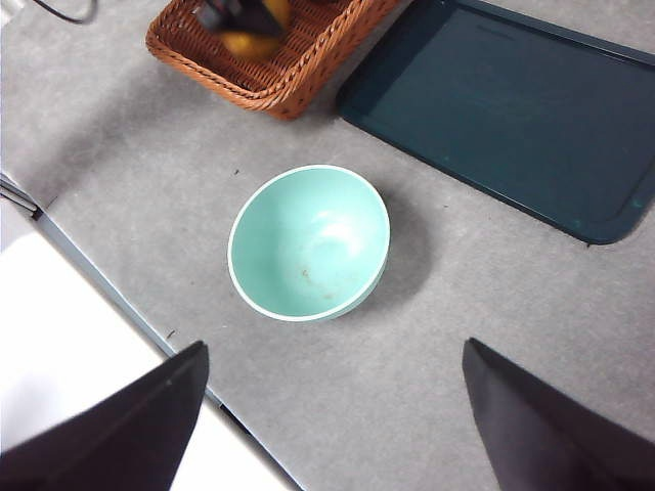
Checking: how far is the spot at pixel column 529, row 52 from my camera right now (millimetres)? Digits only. 398
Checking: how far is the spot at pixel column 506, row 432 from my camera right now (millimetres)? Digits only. 98
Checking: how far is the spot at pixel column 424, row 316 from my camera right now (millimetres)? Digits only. 339
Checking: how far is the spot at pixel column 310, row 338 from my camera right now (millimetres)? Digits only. 356
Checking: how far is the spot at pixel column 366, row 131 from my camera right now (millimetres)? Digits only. 415
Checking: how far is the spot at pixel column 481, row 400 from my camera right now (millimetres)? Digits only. 109
